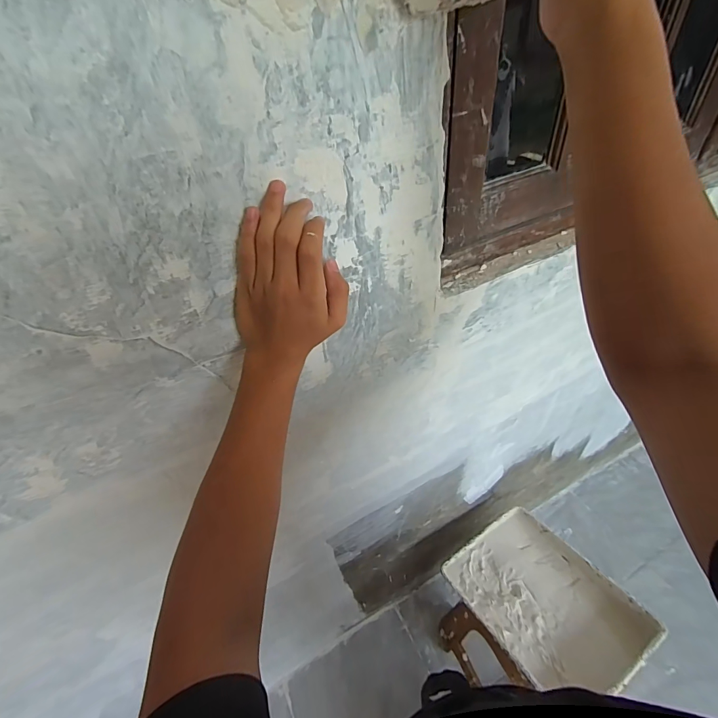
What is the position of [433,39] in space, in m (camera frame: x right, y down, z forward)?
(0.057, -0.246, 0.290)

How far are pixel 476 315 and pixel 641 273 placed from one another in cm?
27.9

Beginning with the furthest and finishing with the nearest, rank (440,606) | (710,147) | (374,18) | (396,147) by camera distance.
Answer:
(440,606), (710,147), (396,147), (374,18)

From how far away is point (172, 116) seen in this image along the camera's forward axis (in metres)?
0.244

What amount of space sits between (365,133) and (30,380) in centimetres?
33.5

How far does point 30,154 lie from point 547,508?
160.2 centimetres

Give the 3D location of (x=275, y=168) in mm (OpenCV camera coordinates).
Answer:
(-64, -148, 292)

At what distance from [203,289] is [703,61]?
691 millimetres

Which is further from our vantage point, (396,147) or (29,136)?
(396,147)

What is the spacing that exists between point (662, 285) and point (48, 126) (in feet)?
1.244

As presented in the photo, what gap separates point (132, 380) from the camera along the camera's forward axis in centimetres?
34.0

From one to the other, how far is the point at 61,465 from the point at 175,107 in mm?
330

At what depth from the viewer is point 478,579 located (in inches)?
34.09

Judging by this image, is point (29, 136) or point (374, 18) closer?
point (29, 136)

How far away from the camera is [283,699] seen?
1062 millimetres

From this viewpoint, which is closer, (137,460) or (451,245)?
(137,460)

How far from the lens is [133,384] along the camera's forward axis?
1.122ft

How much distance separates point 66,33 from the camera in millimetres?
203

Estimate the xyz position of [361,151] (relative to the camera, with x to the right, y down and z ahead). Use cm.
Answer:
(0.2, -17.3, 31.5)

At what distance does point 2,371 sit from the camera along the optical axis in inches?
11.22

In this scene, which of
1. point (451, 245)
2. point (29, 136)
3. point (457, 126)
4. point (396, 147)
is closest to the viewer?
point (29, 136)

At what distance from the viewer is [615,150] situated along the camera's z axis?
0.746 ft

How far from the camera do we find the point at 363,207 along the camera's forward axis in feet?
1.133
